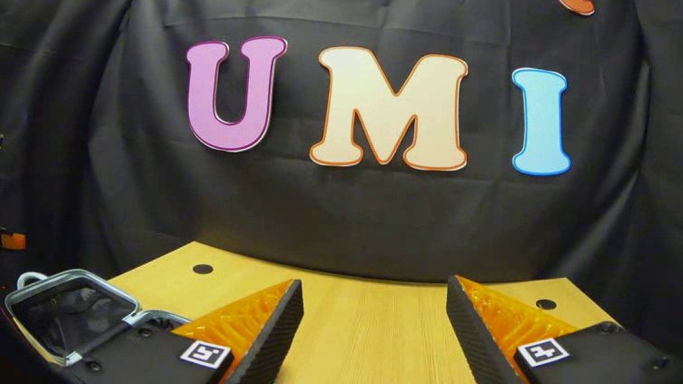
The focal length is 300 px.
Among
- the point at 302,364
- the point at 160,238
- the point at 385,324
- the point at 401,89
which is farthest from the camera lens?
the point at 160,238

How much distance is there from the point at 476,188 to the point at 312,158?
0.40 m

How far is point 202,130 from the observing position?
0.68m

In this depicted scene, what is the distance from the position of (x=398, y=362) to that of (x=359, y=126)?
1.881ft

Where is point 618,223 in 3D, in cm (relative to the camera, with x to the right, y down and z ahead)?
(89.6, 17.1, 62.8)

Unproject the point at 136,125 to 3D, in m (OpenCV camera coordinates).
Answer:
(-0.642, -0.196, 0.709)

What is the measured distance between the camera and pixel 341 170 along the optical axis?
670 millimetres

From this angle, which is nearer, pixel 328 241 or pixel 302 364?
pixel 302 364

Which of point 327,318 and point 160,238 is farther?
point 160,238

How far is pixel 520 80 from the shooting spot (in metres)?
0.58

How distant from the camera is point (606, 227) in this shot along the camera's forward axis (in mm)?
642

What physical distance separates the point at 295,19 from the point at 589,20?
0.91 m

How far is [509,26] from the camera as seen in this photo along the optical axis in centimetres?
55.9

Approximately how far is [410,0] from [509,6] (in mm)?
294

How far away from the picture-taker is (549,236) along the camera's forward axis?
2.136 ft

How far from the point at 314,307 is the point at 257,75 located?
2.031 feet

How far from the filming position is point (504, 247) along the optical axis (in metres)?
0.67

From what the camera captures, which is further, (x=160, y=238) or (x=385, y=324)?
(x=160, y=238)

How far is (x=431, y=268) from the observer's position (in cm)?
70.9

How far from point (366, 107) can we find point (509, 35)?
46.2 centimetres

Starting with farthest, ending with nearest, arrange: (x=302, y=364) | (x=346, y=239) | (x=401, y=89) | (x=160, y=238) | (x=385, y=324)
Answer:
(x=160, y=238), (x=346, y=239), (x=401, y=89), (x=385, y=324), (x=302, y=364)

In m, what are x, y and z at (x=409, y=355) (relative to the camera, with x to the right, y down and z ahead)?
(0.113, 0.363, 0.465)

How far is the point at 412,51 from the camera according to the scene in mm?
605
